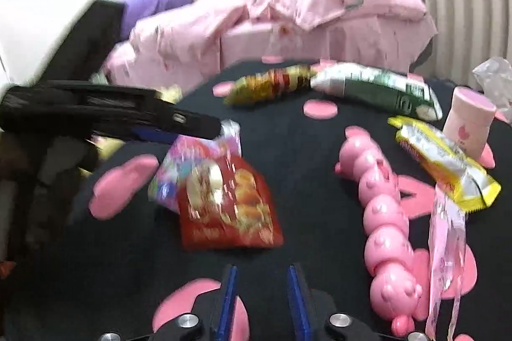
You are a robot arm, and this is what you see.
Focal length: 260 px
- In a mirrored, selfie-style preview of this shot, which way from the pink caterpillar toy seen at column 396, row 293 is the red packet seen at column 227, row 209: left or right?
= right
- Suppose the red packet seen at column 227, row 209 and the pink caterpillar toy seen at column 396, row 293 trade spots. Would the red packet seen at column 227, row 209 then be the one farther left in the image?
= no
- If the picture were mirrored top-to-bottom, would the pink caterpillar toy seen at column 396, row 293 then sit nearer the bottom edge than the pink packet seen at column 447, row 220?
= no
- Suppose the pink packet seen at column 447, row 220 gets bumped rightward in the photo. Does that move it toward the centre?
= no
